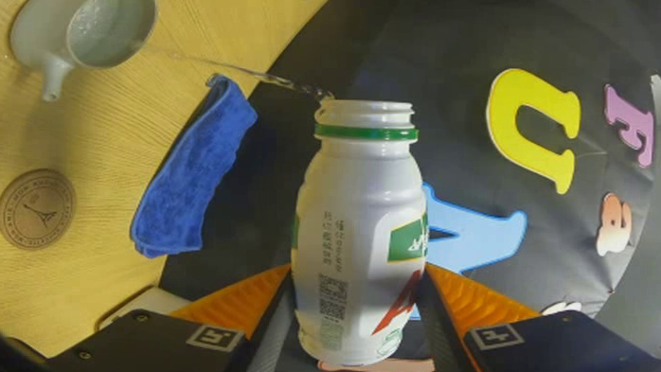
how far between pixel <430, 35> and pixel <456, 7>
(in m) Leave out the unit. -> 0.12
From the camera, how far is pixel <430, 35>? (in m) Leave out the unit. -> 0.57
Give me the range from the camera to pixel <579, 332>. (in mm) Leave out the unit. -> 60
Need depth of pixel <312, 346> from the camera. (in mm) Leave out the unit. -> 131
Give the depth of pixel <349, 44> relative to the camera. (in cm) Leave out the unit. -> 58
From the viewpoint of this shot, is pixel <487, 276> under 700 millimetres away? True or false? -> True.
